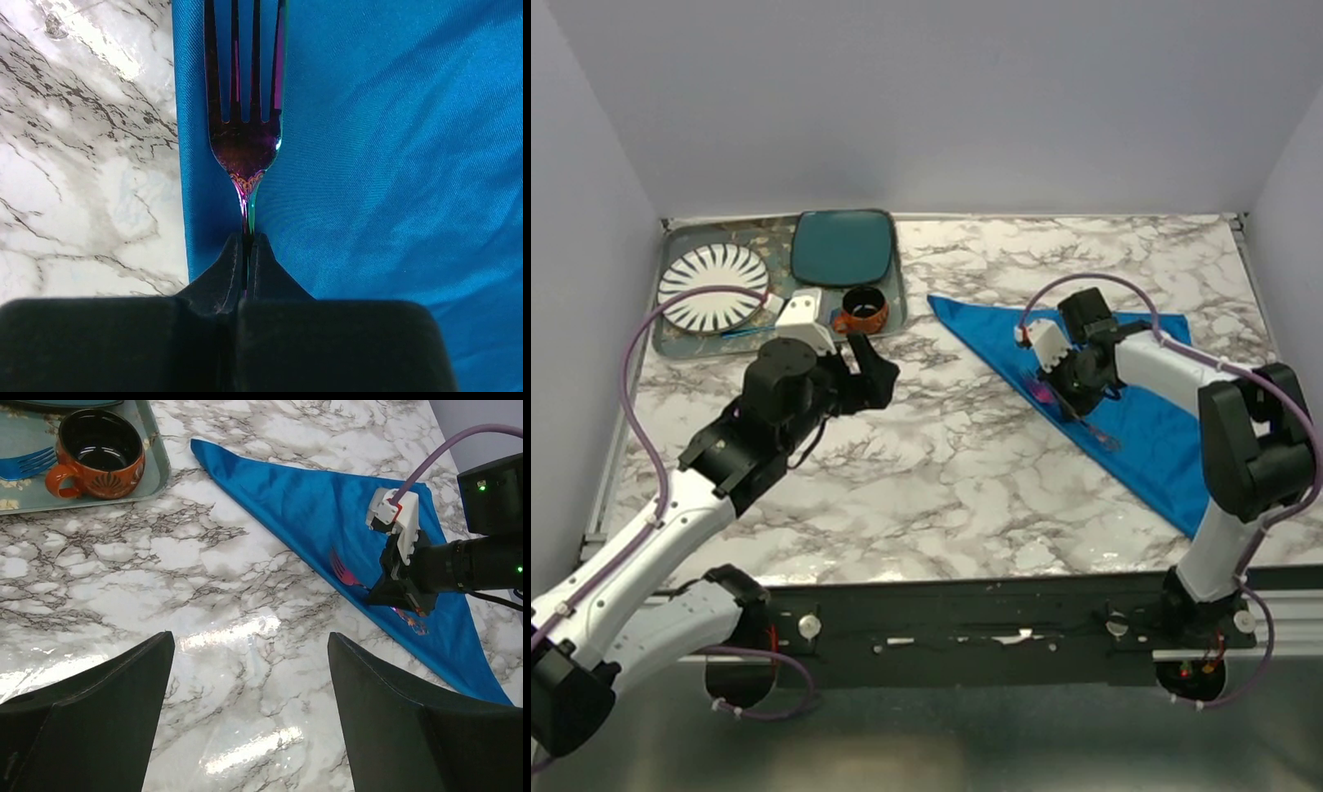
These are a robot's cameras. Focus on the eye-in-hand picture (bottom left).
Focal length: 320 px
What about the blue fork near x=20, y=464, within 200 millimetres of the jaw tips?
No
